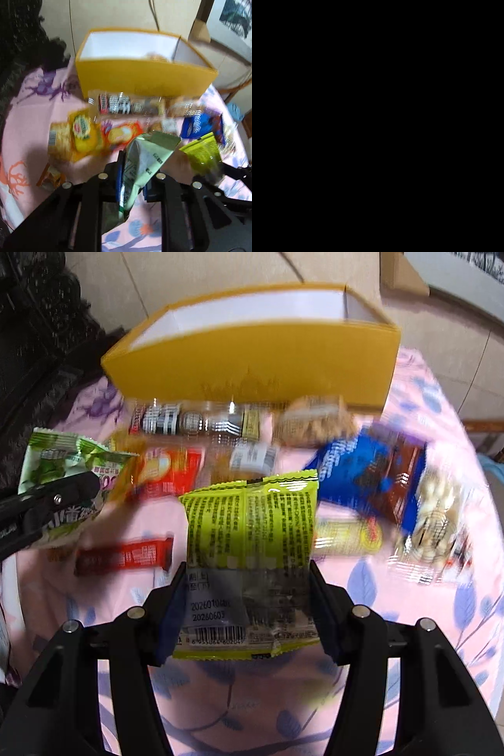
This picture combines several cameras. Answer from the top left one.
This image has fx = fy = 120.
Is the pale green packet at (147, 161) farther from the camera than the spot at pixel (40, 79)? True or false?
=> False.
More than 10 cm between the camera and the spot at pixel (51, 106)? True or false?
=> True.
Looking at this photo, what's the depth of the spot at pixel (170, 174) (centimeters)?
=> 21 cm.
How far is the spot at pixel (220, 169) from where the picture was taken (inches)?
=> 5 in.
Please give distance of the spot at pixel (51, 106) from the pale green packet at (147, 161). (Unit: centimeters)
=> 29 cm.
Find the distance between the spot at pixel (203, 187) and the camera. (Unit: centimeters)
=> 6 cm.
